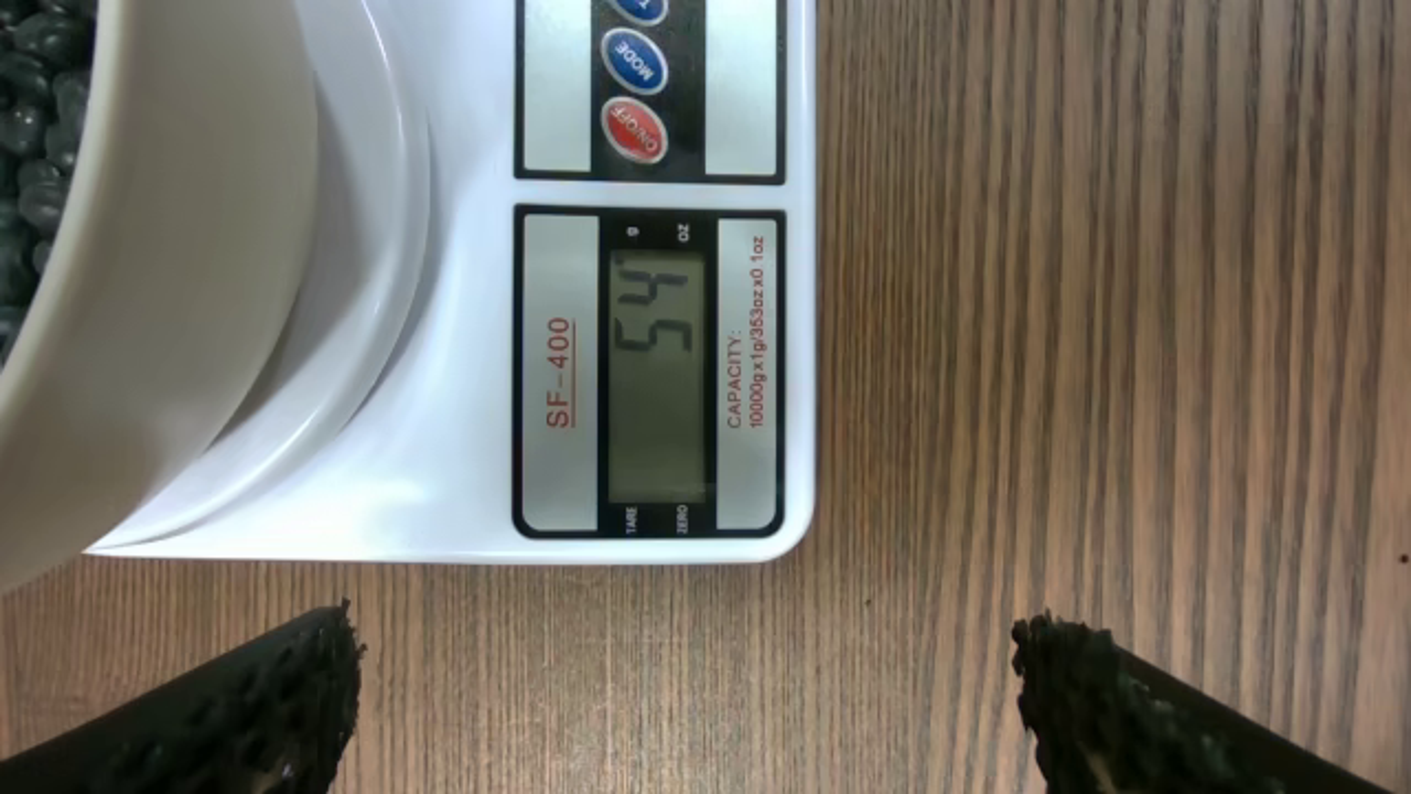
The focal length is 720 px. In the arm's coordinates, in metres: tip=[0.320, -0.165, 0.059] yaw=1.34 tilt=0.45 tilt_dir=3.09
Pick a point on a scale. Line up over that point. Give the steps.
Scale: pixel (532, 400)
Where the gripper would land: (725, 558)
Error right in the picture: about -0.039 m
Error up in the picture: about 0.032 m
Picture right, in the arm's axes = (cos(yaw), sin(yaw)) = (cos(1.34), sin(1.34)) = (0.229, 0.973)
Picture up, in the arm's axes = (-sin(yaw), cos(yaw)) = (-0.973, 0.229)
Move = error right * picture right + error up * picture up = -0.039 * (0.229, 0.973) + 0.032 * (-0.973, 0.229) = (-0.040, -0.031) m
Target = tip + move = (0.320, -0.165) + (-0.040, -0.031) = (0.280, -0.196) m
Distance to move = sqrt((-0.040)^2 + (-0.031)^2) = 0.051 m
Lined up already (within 0.02 m)? 0.051 >= 0.02, so no
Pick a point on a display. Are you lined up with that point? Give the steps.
Display: pixel (658, 340)
Where the gripper would land: (725, 558)
Error right in the picture: about -0.014 m
Error up in the picture: about 0.045 m
Picture right, in the arm's axes = (cos(yaw), sin(yaw)) = (cos(1.34), sin(1.34)) = (0.229, 0.973)
Picture up, in the arm's axes = (-sin(yaw), cos(yaw)) = (-0.973, 0.229)
Move = error right * picture right + error up * picture up = -0.014 * (0.229, 0.973) + 0.045 * (-0.973, 0.229) = (-0.047, -0.003) m
Target = tip + move = (0.320, -0.165) + (-0.047, -0.003) = (0.273, -0.168) m
Distance to move = sqrt((-0.047)^2 + (-0.003)^2) = 0.047 m
Lined up (within 0.02 m)? 0.047 >= 0.02, so no
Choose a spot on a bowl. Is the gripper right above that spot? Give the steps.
Bowl: pixel (179, 256)
Where the gripper would land: (725, 558)
Error right in the picture: about -0.057 m
Error up in the picture: about 0.049 m
Picture right, in the arm's axes = (cos(yaw), sin(yaw)) = (cos(1.34), sin(1.34)) = (0.229, 0.973)
Picture up, in the arm's axes = (-sin(yaw), cos(yaw)) = (-0.973, 0.229)
Move = error right * picture right + error up * picture up = -0.057 * (0.229, 0.973) + 0.049 * (-0.973, 0.229) = (-0.061, -0.044) m
Target = tip + move = (0.320, -0.165) + (-0.061, -0.044) = (0.259, -0.209) m
Distance to move = sqrt((-0.061)^2 + (-0.044)^2) = 0.075 m
Lined up (within 0.02 m)? 0.075 >= 0.02, so no
